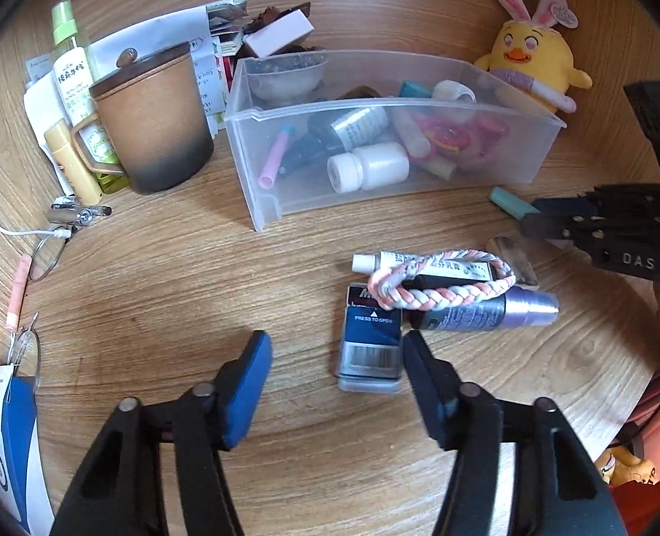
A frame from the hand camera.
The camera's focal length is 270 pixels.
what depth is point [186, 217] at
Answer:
About 17.8 cm from the camera.
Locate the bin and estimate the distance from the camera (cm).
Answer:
[258, 202], 15.3 cm
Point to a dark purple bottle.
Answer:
[485, 311]
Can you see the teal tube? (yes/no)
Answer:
Yes
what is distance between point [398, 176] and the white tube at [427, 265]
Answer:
7.1 cm
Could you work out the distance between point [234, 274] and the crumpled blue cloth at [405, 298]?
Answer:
I can't spot any crumpled blue cloth.
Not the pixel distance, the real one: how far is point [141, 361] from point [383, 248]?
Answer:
Close to 15.3 cm.
